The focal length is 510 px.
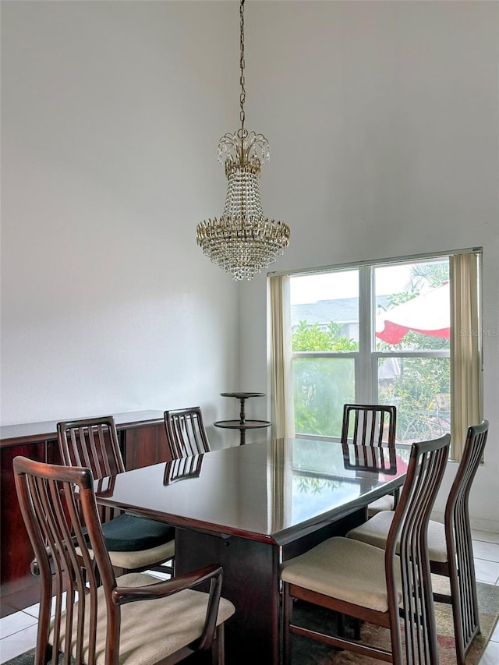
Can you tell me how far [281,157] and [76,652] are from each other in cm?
473

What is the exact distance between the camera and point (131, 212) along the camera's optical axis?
14.0 feet

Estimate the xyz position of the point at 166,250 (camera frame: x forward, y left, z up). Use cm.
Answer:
(462, 76, 75)

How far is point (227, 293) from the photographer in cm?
539

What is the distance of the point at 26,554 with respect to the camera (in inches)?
113

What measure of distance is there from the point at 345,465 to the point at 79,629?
5.25ft

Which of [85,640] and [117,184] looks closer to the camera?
[85,640]

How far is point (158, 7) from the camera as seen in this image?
457 centimetres

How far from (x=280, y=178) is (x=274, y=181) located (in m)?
0.08

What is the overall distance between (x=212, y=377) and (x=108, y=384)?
4.46ft

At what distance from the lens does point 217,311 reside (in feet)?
17.2

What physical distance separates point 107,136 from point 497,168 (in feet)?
10.2

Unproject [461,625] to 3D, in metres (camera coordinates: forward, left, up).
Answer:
(2.24, -0.94, -1.30)

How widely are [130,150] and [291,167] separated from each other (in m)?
1.70

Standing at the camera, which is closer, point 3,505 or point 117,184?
point 3,505

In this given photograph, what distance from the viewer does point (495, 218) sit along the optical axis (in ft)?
13.2

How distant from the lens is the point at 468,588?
2.44 meters

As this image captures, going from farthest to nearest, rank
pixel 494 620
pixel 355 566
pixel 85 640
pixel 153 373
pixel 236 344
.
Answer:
pixel 236 344
pixel 153 373
pixel 494 620
pixel 355 566
pixel 85 640

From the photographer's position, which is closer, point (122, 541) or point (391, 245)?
point (122, 541)

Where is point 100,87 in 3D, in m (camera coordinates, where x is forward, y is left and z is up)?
(3.99, 1.17, 1.93)

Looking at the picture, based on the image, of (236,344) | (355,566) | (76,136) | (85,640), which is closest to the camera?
(85,640)

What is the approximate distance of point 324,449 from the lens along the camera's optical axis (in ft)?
10.7

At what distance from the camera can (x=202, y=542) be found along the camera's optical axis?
2230 mm
